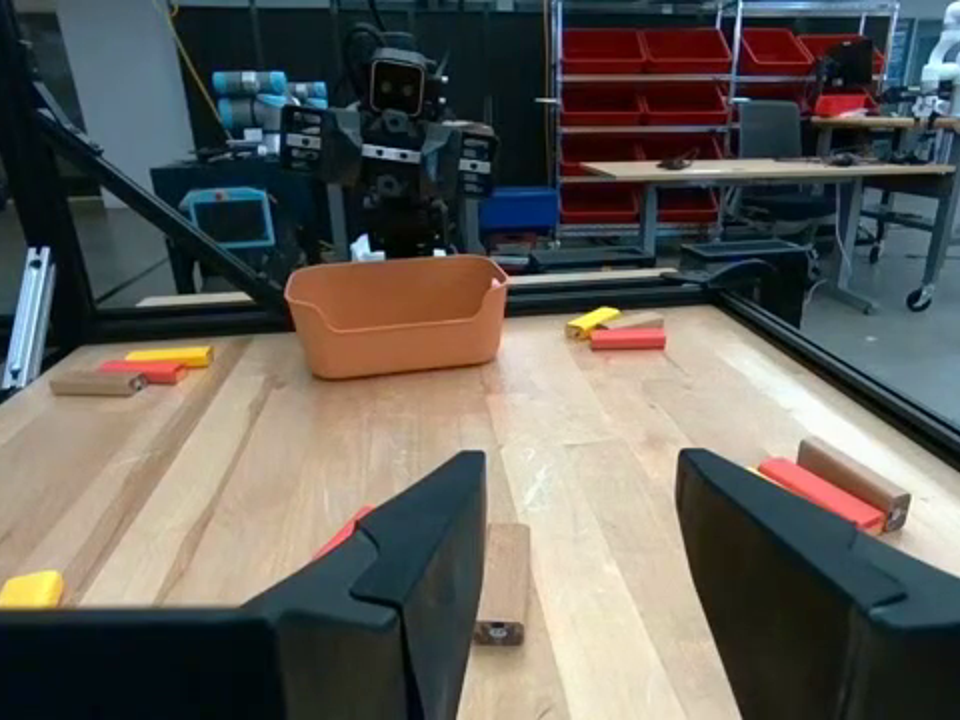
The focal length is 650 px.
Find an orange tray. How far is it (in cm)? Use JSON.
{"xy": [363, 301], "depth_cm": 68.6}
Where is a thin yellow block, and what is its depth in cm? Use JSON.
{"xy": [33, 591], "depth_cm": 31.7}
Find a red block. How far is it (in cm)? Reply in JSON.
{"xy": [633, 339], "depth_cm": 64.8}
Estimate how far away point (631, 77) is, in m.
3.598
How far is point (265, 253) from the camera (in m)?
2.619
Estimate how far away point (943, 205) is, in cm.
319.5
